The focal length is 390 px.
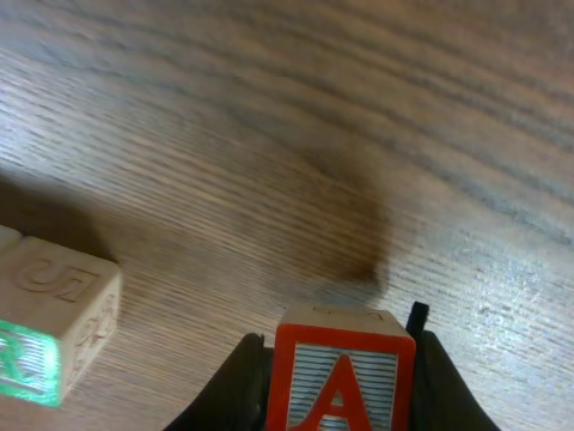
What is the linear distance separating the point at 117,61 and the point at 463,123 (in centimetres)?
8.2

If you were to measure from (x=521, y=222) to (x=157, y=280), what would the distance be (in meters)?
0.11

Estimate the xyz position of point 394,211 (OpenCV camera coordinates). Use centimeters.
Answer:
(2.8, -0.1, 10.1)

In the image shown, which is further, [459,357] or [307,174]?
[459,357]

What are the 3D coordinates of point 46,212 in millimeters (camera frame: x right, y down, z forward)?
(-70, -1, 118)

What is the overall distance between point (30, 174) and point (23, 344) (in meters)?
0.04

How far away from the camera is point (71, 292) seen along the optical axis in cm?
10.9

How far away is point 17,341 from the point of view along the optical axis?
0.330ft

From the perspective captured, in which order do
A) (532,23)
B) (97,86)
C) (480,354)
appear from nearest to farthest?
(532,23) → (97,86) → (480,354)

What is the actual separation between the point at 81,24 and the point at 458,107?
0.288ft

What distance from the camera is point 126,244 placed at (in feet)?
0.39

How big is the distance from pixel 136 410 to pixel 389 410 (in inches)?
4.72

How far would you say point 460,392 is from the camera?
0.06 meters

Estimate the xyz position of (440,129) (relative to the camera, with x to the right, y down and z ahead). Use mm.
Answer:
(36, -20, 89)

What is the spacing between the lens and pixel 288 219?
107 millimetres

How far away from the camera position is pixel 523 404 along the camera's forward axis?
0.417 feet

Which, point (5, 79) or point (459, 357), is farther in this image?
point (459, 357)

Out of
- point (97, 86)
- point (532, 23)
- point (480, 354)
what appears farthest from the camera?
point (480, 354)

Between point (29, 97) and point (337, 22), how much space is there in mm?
79

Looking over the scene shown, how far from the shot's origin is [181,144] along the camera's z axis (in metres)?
0.10

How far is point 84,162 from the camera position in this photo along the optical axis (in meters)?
0.11

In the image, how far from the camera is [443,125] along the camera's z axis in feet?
0.29

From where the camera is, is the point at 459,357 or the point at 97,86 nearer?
the point at 97,86
